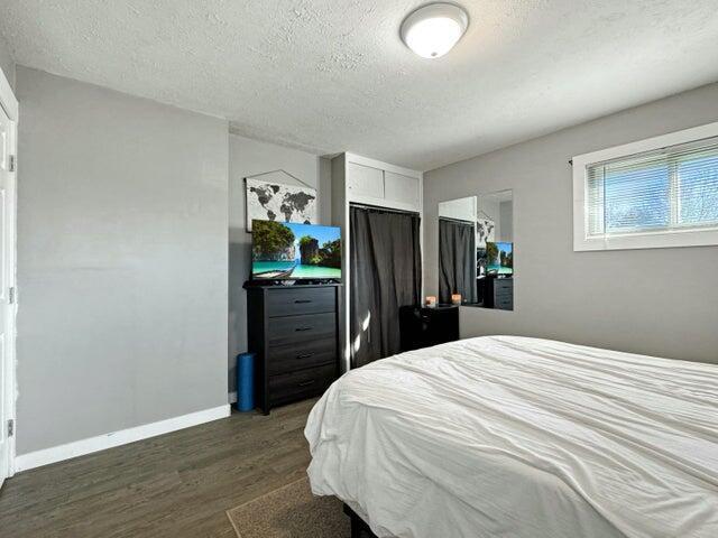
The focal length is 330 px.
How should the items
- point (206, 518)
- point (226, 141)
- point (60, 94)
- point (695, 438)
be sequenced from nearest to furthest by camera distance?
1. point (695, 438)
2. point (206, 518)
3. point (60, 94)
4. point (226, 141)

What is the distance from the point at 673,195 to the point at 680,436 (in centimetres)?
233

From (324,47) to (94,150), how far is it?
68.1 inches

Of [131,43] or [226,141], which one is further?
[226,141]

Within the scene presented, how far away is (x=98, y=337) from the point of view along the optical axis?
2285mm

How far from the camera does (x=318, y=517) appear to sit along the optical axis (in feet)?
5.39

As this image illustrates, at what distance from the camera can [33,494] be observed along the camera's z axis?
72.0 inches

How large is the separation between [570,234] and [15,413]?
14.1 feet

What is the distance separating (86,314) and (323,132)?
7.76 feet

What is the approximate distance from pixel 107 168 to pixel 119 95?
1.80ft

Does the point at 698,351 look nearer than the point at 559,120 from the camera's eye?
Yes

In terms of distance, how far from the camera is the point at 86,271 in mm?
2260

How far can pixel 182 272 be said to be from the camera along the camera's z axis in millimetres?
2619

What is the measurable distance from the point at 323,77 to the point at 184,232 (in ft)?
5.14

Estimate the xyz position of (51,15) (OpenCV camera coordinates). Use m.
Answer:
(-1.55, -1.28, 1.68)

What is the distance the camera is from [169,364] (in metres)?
2.55

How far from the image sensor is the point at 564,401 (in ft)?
4.20

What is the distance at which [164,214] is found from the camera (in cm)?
255

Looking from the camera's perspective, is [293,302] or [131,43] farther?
[293,302]

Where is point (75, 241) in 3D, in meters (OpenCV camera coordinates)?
(-1.89, -0.18, 2.22)

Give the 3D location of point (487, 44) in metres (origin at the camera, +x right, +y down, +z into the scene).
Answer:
(0.73, -1.28, 1.90)

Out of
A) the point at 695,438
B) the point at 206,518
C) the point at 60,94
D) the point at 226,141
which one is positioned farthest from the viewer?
the point at 226,141

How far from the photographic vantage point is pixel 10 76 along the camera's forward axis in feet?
6.57
